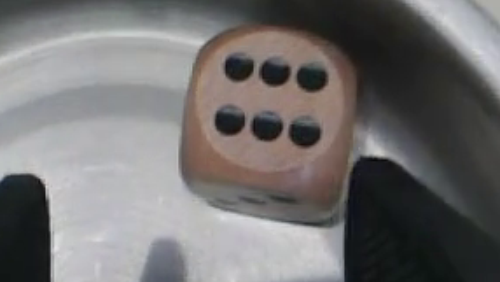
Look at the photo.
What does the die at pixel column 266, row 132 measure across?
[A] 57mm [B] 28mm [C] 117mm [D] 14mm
[B] 28mm
